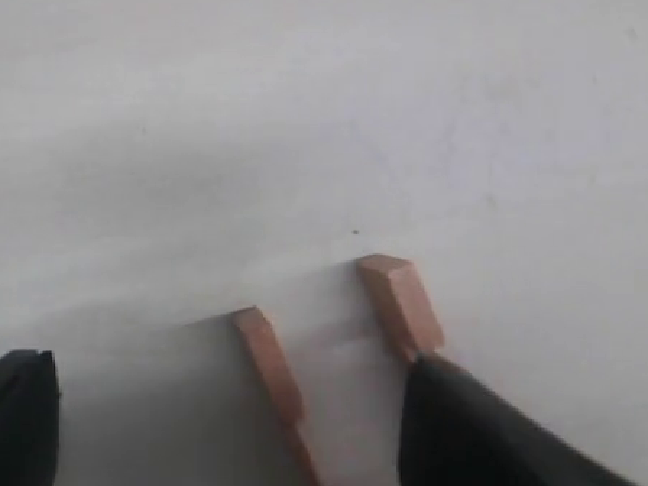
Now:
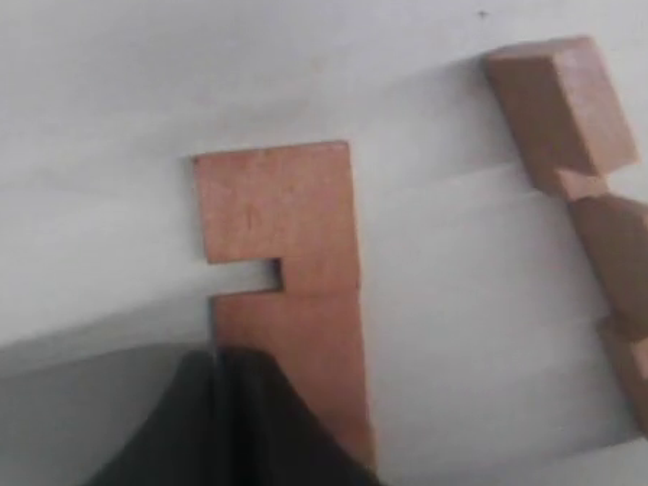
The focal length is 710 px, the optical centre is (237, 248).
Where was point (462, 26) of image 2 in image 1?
[341, 240]
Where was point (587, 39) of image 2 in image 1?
[410, 264]
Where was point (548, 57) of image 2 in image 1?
[385, 273]
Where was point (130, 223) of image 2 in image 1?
[100, 366]
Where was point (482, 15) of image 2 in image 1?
[355, 233]
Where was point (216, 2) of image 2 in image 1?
[173, 214]
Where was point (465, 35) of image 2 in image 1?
[343, 246]
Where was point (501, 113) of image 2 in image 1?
[369, 300]
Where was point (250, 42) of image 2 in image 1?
[196, 242]
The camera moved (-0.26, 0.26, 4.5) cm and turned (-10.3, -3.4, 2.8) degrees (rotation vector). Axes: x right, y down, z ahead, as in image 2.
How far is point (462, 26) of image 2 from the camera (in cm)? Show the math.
Same point in image 1: (341, 240)
Lens distortion: small
Corrected for the turn = (341, 240) rotated by (10.3, 3.4, -2.8) degrees = (383, 104)
Disparity in x = 383 - 462 = -79 px
Pixels from centre = 383 - 237 = 146 px
Depth = (focal length · move right - pixels from centre · move ahead) / disparity = (710 · (-0.26) - 146 · 4.5) / (-79) = (-184.6 - 657) / (-79) = -841.6 / (-79) = 10.7 cm
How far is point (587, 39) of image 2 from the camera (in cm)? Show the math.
Same point in image 1: (410, 264)
Lens distortion: small
Corrected for the turn = (410, 264) rotated by (10.3, 3.4, -2.8) degrees = (456, 125)
Disparity in x = 456 - 587 = -131 px
Pixels from centre = 456 - 237 = 219 px
Depth = (focal length · move right - pixels from centre · move ahead) / disparity = (710 · (-0.26) - 219 · 4.5) / (-131) = (-184.6 - 985.5) / (-131) = -1170.1 / (-131) = 8.9 cm
